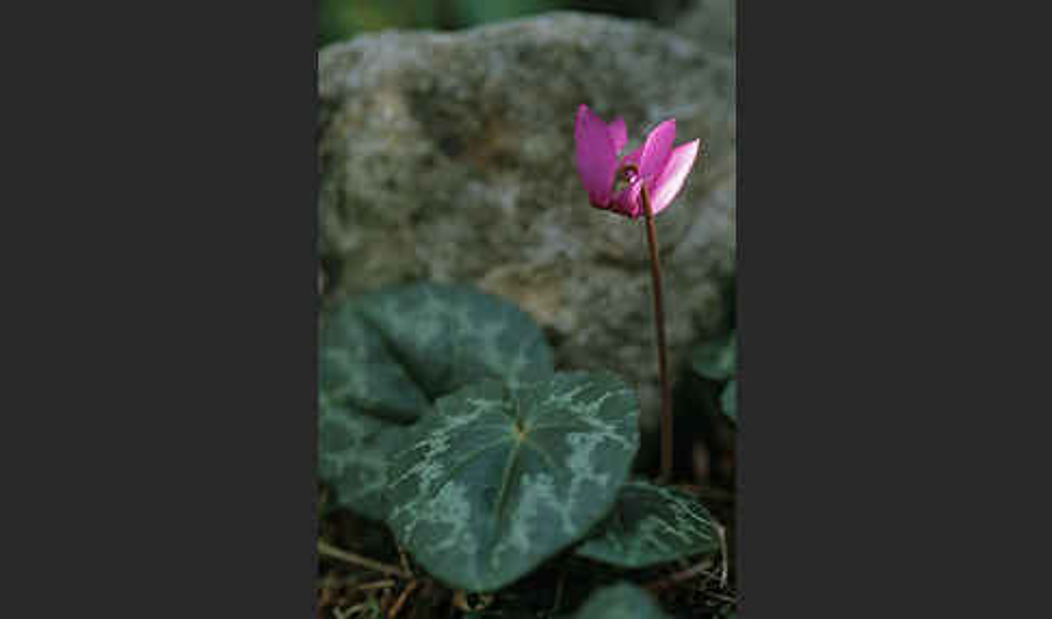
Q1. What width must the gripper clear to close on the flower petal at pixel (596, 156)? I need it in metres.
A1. approximately 0.009 metres

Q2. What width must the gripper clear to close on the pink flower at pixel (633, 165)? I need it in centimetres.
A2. approximately 2.6 centimetres

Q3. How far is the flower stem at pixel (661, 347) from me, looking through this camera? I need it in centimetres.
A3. approximately 26.6 centimetres

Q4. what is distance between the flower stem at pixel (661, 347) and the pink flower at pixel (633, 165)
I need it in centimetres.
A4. approximately 4.6 centimetres

